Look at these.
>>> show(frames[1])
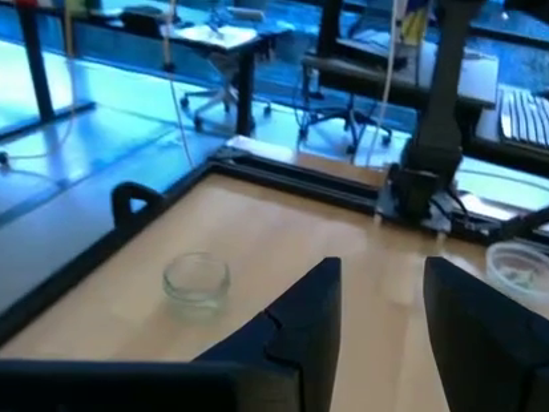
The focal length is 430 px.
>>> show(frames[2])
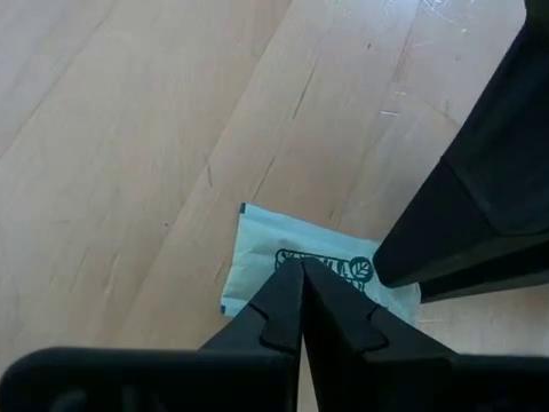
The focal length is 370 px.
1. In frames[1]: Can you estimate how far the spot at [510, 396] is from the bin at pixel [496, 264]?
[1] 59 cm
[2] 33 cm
1
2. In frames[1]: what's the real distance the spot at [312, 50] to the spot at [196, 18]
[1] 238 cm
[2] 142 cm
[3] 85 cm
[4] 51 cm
2
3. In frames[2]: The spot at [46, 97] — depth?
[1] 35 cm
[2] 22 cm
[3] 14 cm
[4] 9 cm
4
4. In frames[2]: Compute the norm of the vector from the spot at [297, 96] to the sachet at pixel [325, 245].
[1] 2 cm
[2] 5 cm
2
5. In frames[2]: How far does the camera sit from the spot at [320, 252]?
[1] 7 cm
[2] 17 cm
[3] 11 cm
3
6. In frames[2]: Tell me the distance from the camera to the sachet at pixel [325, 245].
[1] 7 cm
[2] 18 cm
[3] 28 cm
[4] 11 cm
4
